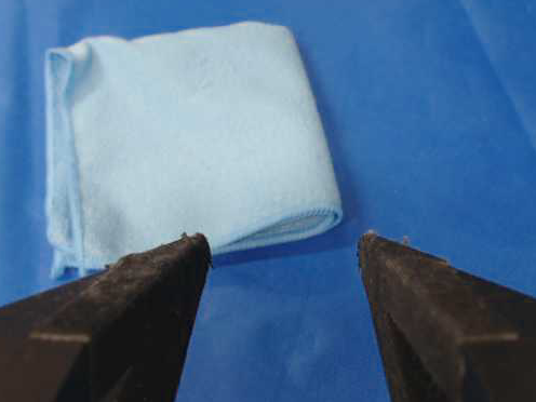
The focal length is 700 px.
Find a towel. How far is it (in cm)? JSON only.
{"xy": [185, 130], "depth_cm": 38.9}
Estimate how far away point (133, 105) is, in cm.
39.9
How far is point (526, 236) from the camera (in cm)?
36.1
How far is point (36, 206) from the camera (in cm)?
37.4
